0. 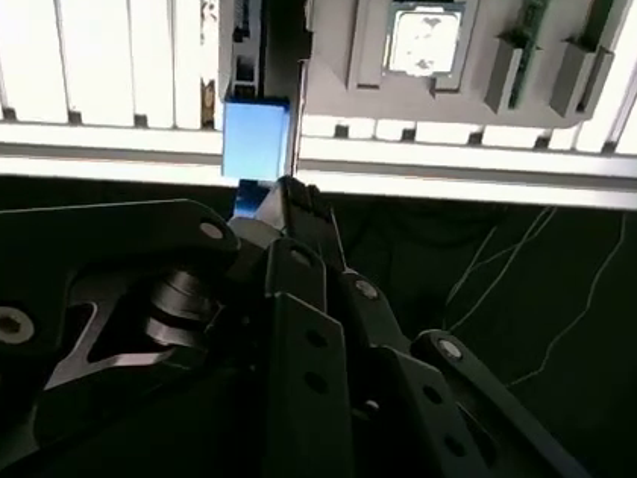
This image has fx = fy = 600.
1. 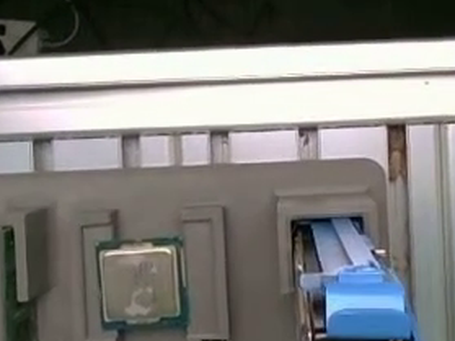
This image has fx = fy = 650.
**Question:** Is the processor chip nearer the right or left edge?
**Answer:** left

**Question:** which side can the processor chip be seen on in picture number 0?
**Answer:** right

